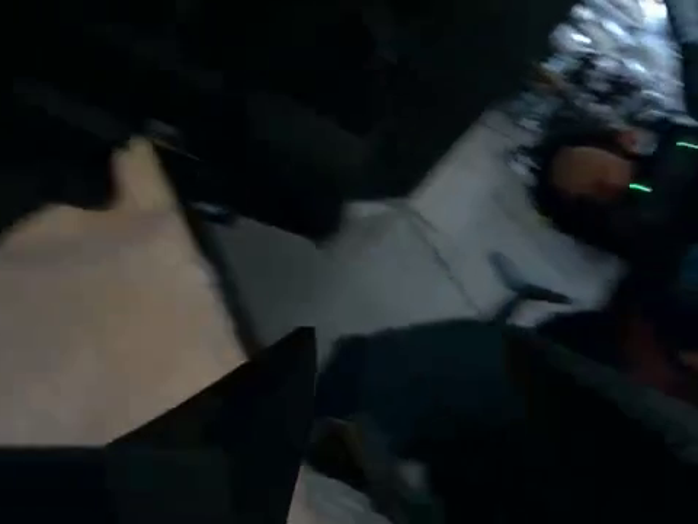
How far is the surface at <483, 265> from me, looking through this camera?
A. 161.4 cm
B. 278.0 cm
B
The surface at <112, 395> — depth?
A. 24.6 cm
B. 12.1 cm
A
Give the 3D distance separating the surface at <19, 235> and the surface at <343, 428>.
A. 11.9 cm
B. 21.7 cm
B
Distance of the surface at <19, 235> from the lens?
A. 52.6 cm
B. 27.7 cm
B
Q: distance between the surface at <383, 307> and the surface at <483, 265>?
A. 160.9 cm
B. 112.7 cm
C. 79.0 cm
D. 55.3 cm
B
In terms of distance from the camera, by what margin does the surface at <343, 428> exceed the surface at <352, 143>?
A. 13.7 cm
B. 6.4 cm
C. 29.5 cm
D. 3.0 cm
A
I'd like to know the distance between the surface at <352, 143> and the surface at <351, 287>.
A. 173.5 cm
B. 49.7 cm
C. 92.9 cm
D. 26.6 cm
A
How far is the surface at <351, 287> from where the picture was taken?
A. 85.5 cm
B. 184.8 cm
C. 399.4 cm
B
